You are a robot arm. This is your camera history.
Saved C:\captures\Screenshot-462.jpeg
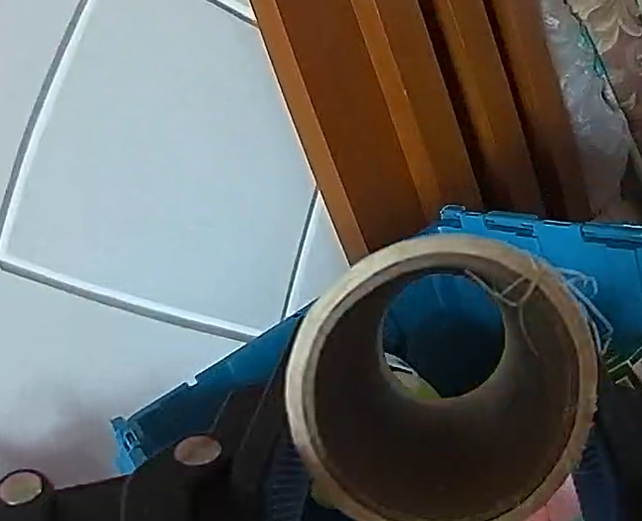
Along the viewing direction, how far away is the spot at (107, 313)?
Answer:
74.2 cm
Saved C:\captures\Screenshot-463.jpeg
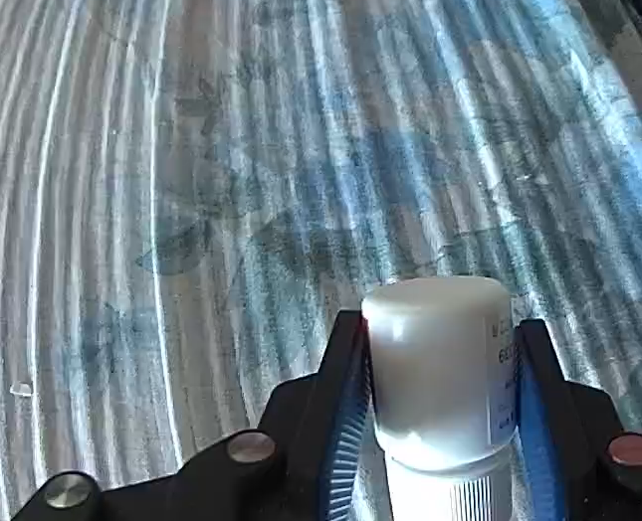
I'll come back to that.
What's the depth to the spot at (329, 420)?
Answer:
8.9 cm
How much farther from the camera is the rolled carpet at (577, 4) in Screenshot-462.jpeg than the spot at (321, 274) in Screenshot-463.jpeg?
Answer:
84.6 cm
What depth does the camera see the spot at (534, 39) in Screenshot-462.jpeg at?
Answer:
96.1 cm
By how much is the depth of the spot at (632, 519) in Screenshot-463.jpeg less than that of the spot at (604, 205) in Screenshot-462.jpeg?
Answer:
103.9 cm
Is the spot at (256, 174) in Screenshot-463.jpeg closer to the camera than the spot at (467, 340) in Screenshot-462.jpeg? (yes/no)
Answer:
yes
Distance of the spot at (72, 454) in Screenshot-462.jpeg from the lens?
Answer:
72.0 cm
